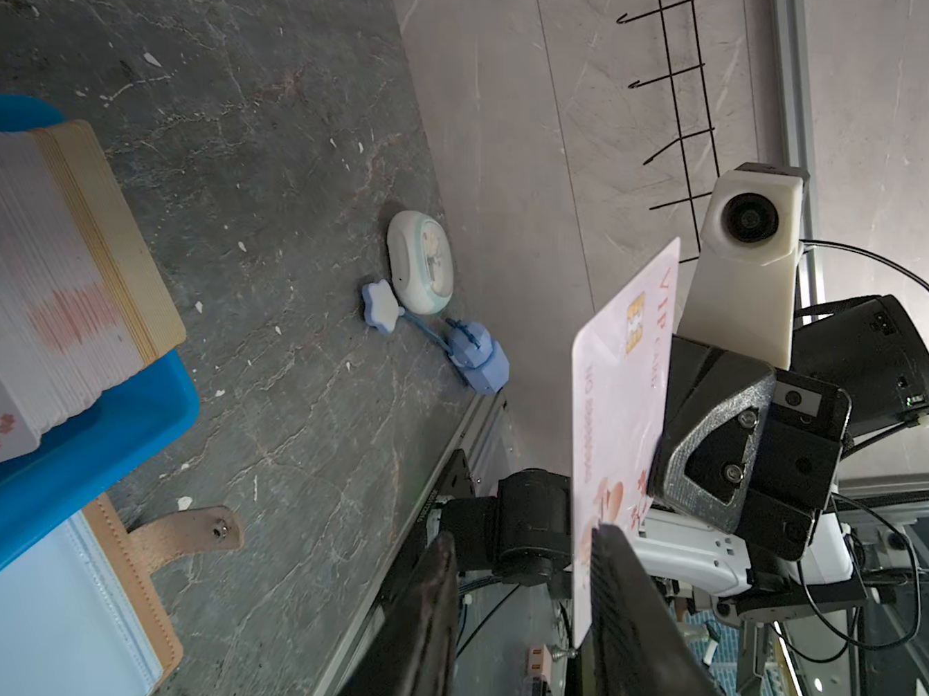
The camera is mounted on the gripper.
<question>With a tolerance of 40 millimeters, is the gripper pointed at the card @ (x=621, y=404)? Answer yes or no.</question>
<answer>Yes</answer>
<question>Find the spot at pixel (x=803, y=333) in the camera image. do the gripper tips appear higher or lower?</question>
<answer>Lower</answer>
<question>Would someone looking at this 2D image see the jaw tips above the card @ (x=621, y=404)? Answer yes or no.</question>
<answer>No</answer>
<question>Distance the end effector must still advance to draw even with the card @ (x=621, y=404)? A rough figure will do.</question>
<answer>2 centimeters</answer>
